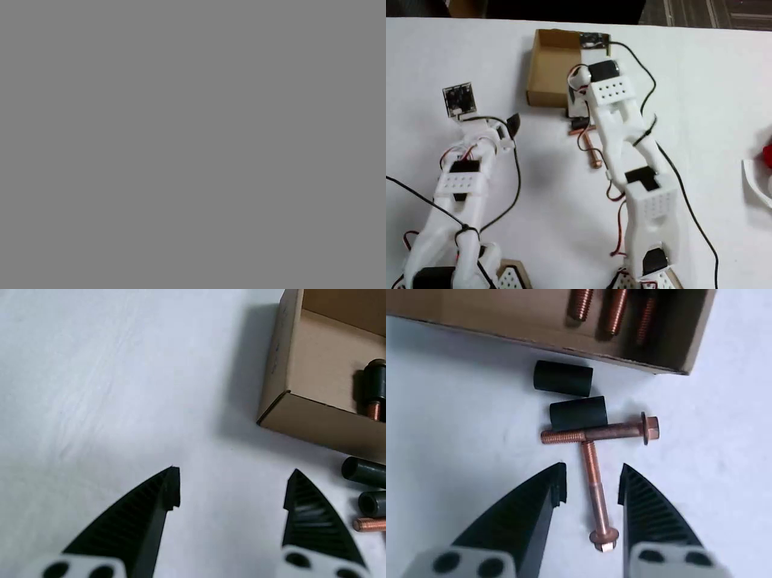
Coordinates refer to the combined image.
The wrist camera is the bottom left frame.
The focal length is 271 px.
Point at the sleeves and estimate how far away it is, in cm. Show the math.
Pixel: (363, 471)
Opposite edges: (362, 483), (367, 460)
Size in the image = sqrt((367 - 362)^2 + (483 - 460)^2) = 24 px
Actual size: about 1.8 cm
Distance from the camera = focal length * actual size / size in the image = 271 * 1.8 / 24 = 20.3 cm
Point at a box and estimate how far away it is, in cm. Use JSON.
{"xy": [314, 418], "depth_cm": 19.7}
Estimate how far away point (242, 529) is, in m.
0.187
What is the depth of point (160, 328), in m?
0.263
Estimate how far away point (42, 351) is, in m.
0.229
